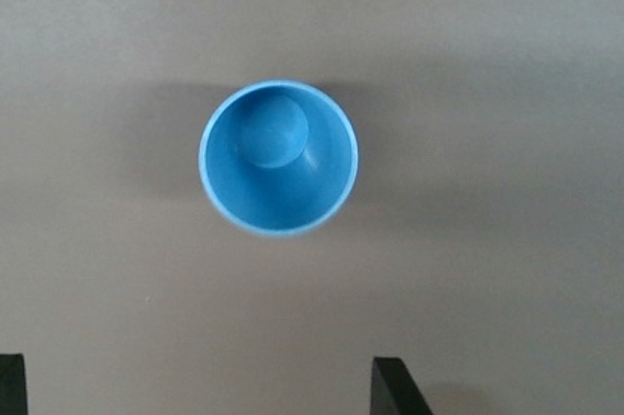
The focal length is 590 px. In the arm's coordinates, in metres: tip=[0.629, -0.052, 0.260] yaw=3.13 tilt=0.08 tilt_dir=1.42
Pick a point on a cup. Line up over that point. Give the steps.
Cup: pixel (279, 147)
Where the gripper would land: (224, 198)
Error right in the image: about 0.039 m
Error up in the image: about 0.035 m
Image right, in the arm's axes = (cos(yaw), sin(yaw)) = (cos(3.13), sin(3.13)) = (-1.000, 0.012)
Image up, in the arm's axes = (-sin(yaw), cos(yaw)) = (-0.012, -1.000)
Move = error right * image right + error up * image up = 0.039 * (-1.000, 0.012) + 0.035 * (-0.012, -1.000) = (-0.039, -0.035) m
New position = tip + move = (0.629, -0.052) + (-0.039, -0.035) = (0.590, -0.087) m
Length of the move = sqrt((-0.039)^2 + (-0.035)^2) = 0.052 m
Lined up already (within 0.02 m)? 0.052 >= 0.02, so no
